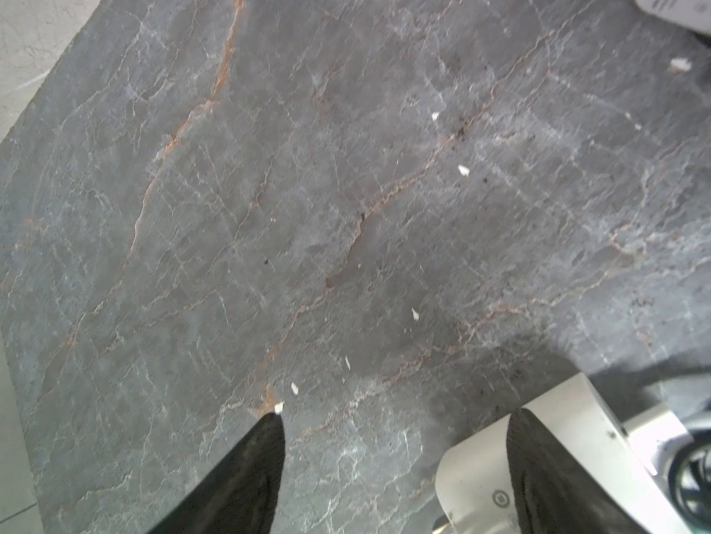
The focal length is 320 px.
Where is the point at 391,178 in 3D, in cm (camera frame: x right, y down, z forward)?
(1.6, -3.6, 13.6)

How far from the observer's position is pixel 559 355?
0.11 meters

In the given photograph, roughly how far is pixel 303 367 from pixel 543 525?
113 mm

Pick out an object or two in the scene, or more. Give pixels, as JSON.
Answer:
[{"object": "white plug", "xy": [480, 471]}]

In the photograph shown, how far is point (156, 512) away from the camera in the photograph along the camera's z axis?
224mm

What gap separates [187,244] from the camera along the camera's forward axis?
0.20 metres

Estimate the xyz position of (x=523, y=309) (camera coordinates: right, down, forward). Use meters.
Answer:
(0.062, 0.014, 0.112)

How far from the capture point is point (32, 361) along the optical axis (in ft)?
0.96

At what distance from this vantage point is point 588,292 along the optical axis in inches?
4.00

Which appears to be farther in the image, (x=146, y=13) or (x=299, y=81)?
(x=146, y=13)

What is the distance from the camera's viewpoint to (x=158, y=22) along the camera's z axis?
0.21 metres

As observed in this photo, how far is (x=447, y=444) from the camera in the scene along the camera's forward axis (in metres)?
0.13

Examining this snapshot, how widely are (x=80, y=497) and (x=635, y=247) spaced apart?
0.37 metres

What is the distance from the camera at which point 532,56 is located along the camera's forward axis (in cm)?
10.6

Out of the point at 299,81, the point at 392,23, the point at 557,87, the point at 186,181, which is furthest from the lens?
the point at 186,181

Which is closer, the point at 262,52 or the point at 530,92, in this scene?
the point at 530,92

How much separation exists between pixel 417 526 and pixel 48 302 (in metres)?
0.30

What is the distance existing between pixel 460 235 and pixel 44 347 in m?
0.33
